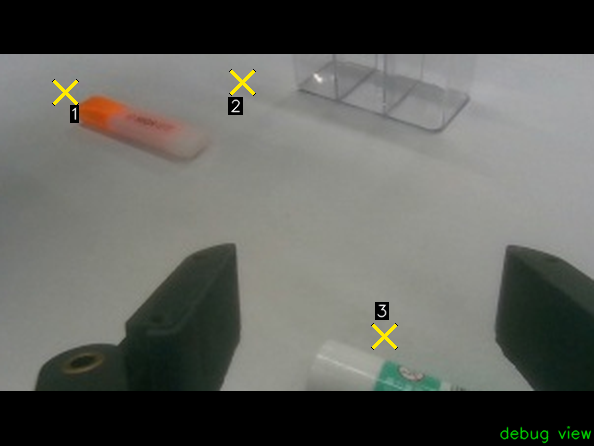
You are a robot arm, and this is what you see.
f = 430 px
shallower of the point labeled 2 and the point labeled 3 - the point labeled 3
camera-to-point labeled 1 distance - 39.1 cm
